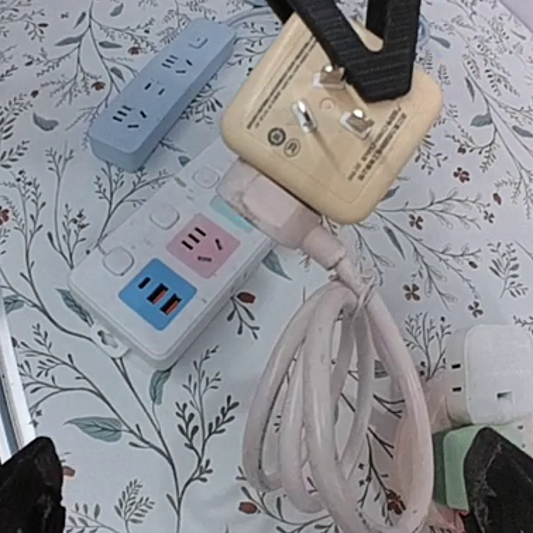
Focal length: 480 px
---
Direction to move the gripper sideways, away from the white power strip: right.
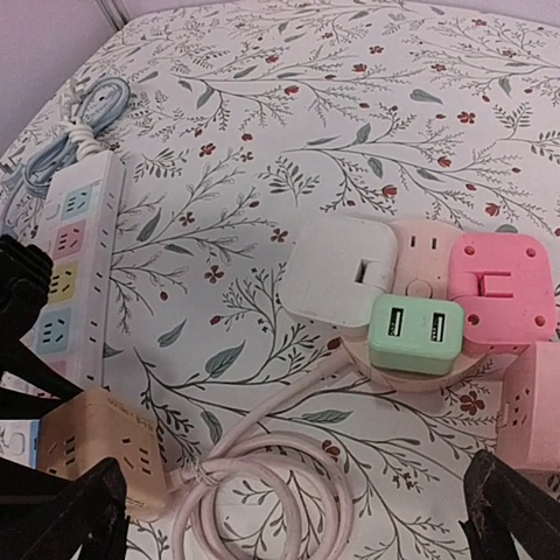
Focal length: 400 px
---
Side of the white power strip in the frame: left.
